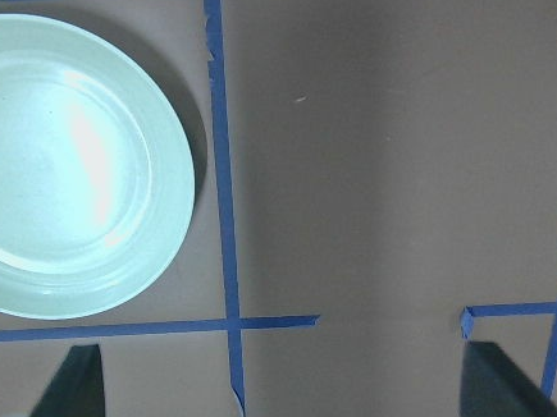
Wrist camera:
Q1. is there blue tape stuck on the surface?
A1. Yes, strips of blue tape are stuck on it.

Q2. Pixel (535,380) is how far from the camera (metres)? Return JSON.
A2. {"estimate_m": 0.471}

Q3. Along the viewing direction, how far away is the plate seen at (30,161) (metres)? Return JSON.
A3. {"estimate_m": 0.371}

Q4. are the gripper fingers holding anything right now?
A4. No, there's nothing between the gripper fingers.

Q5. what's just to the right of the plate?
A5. A long strip of blue tape runs along the surface just right of the plate.

